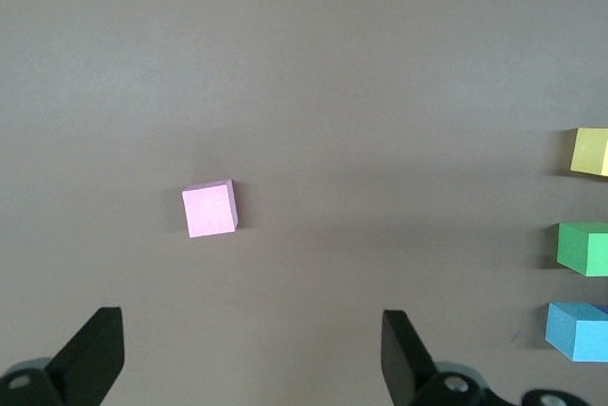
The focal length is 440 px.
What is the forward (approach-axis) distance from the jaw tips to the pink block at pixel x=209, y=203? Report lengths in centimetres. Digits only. 40.6
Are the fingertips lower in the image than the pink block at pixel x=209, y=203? yes
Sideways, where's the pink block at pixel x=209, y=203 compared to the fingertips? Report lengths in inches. left by 3.2
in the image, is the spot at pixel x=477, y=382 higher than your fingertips no
